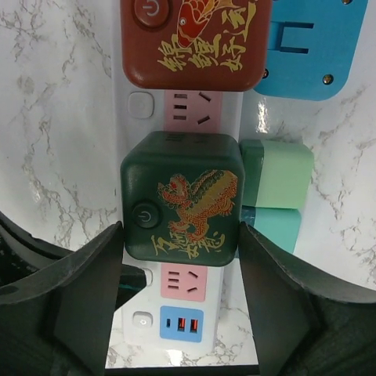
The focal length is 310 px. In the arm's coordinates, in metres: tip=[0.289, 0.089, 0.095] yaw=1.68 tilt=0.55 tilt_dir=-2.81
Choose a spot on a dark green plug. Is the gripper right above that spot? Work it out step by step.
Dark green plug: pixel (179, 207)
Where the gripper would land: (180, 231)
Gap right in the picture ~ 0.001 m
Gap up in the picture ~ 0.016 m
Picture right, in the arm's axes = (cos(yaw), sin(yaw)) = (cos(1.68), sin(1.68)) = (-0.109, 0.994)
Picture up, in the arm's axes = (-sin(yaw), cos(yaw)) = (-0.994, -0.109)
Move = gap right * picture right + gap up * picture up = 0.001 * (-0.109, 0.994) + 0.016 * (-0.994, -0.109) = (-0.016, -0.001) m
Goal = tip + move = (0.289, 0.089) + (-0.016, -0.001) = (0.273, 0.088) m
Distance to move = sqrt((-0.016)**2 + (-0.001)**2) = 0.016 m
Lined up (within 0.02 m)? 0.016 < 0.02, so yes
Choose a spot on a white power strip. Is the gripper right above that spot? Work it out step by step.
White power strip: pixel (226, 106)
Where the gripper would land: (180, 231)
Gap right in the picture ~ 0.020 m
Gap up in the picture ~ 0.056 m
Picture right, in the arm's axes = (cos(yaw), sin(yaw)) = (cos(1.68), sin(1.68)) = (-0.109, 0.994)
Picture up, in the arm's axes = (-sin(yaw), cos(yaw)) = (-0.994, -0.109)
Move = gap right * picture right + gap up * picture up = 0.020 * (-0.109, 0.994) + 0.056 * (-0.994, -0.109) = (-0.058, 0.014) m
Goal = tip + move = (0.289, 0.089) + (-0.058, 0.014) = (0.231, 0.103) m
Distance to move = sqrt((-0.058)**2 + 0.014**2) = 0.060 m
Lined up (within 0.02 m)? 0.060 >= 0.02, so no
